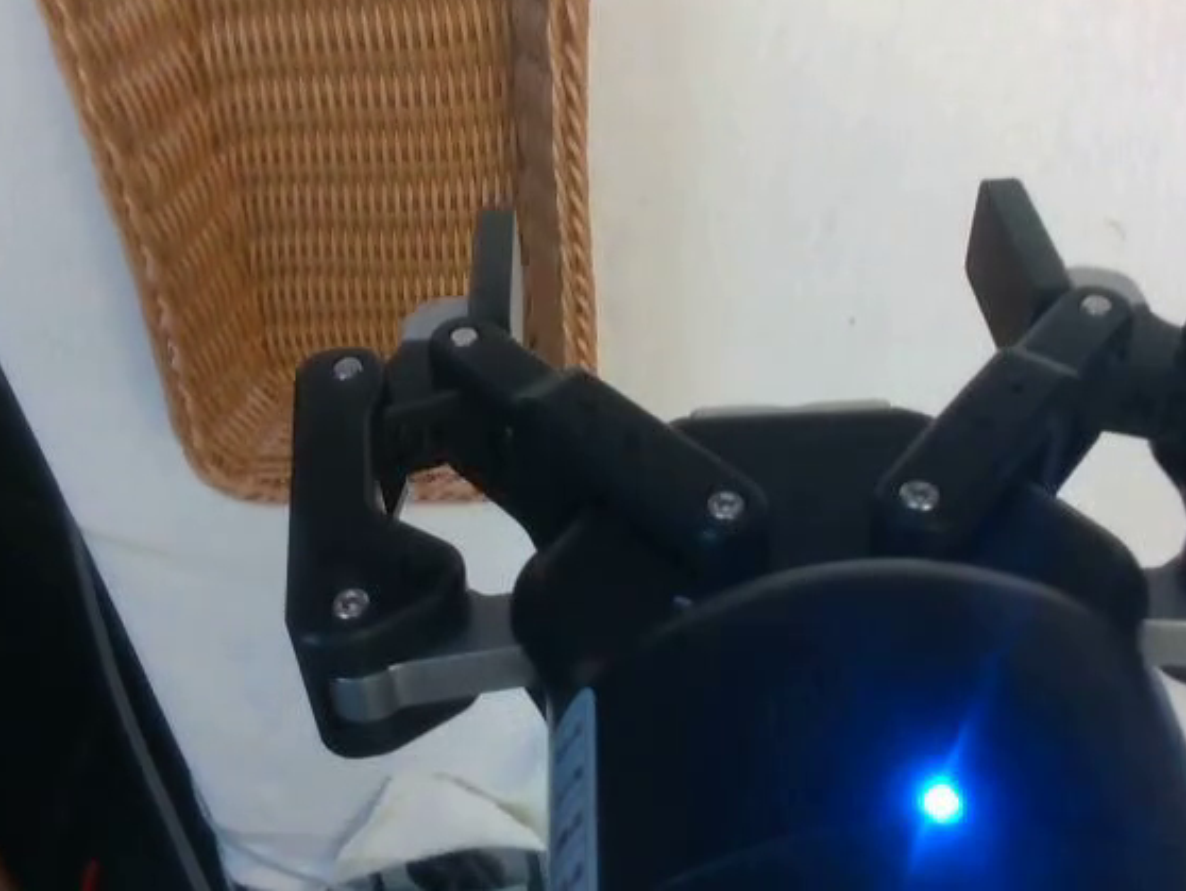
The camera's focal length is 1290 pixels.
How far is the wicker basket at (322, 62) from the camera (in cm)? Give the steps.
Physical size ≈ 18.6 cm
Edge pixels: (105, 187), (585, 177)
Size in pixels = √((585 − 105)² + (187 − 177)²) = 480 px
Distance from the camera = focal length × physical size / size in pixels = 1290 × 18.6 / 480 = 50.0 cm
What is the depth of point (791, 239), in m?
0.60
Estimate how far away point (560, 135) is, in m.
0.49
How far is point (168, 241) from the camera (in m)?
0.53
